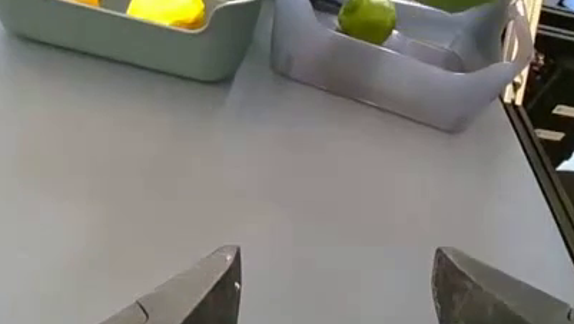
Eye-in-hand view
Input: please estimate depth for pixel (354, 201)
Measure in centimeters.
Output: About 31.1 centimeters.
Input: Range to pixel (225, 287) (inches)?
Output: About 3.5 inches.
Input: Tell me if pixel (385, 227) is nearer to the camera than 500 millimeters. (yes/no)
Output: Yes.
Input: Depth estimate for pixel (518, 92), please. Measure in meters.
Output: About 0.437 meters.
